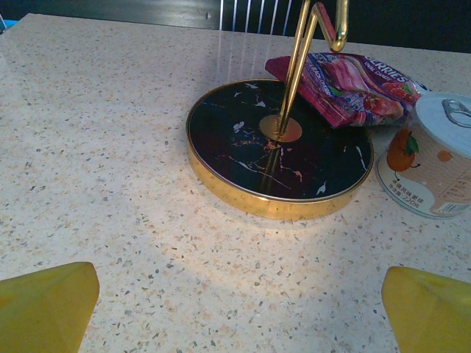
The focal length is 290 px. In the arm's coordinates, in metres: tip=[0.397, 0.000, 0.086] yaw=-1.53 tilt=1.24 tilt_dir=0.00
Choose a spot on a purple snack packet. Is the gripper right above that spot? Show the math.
Purple snack packet: pixel (346, 87)
Spot straight below the gripper: (223, 342)
Offset right in the image ~ 0.102 m
Offset up in the image ~ 0.204 m
Image right, in the arm's axes = (cos(yaw), sin(yaw)) = (cos(-1.53), sin(-1.53)) = (0.041, -0.999)
Image up, in the arm's axes = (-sin(yaw), cos(yaw)) = (0.999, 0.041)
Move = offset right * image right + offset up * image up = 0.102 * (0.041, -0.999) + 0.204 * (0.999, 0.041) = (0.208, -0.094) m
New position = tip + move = (0.397, 0.000) + (0.208, -0.094) = (0.605, -0.094) m
Length of the move = sqrt(0.208**2 + (-0.094)**2) = 0.228 m
Lined up (within 0.02 m)? 0.228 >= 0.02, so no
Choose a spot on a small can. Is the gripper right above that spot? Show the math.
Small can: pixel (428, 165)
Spot straight below the gripper: (223, 342)
Offset right in the image ~ 0.132 m
Offset up in the image ~ 0.101 m
Image right, in the arm's axes = (cos(yaw), sin(yaw)) = (cos(-1.53), sin(-1.53)) = (0.041, -0.999)
Image up, in the arm's axes = (-sin(yaw), cos(yaw)) = (0.999, 0.041)
Move = offset right * image right + offset up * image up = 0.132 * (0.041, -0.999) + 0.101 * (0.999, 0.041) = (0.106, -0.128) m
New position = tip + move = (0.397, 0.000) + (0.106, -0.128) = (0.503, -0.128) m
Length of the move = sqrt(0.106**2 + (-0.128)**2) = 0.166 m
Lined up (within 0.02 m)? 0.166 >= 0.02, so no
